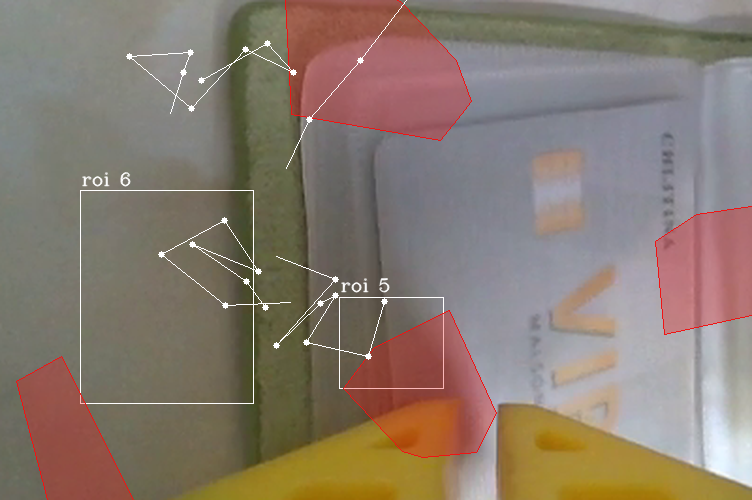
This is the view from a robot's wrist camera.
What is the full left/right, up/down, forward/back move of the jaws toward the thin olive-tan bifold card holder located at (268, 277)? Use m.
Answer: Left: 0.025 m, then up: 0.021 m, then forward: 0.005 m.
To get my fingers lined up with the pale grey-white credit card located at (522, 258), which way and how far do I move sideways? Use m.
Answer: Right: 0.006 m.
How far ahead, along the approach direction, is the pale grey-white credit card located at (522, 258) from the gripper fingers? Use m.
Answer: 0.020 m.
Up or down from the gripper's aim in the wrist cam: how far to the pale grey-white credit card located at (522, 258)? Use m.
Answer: Up: 0.014 m.
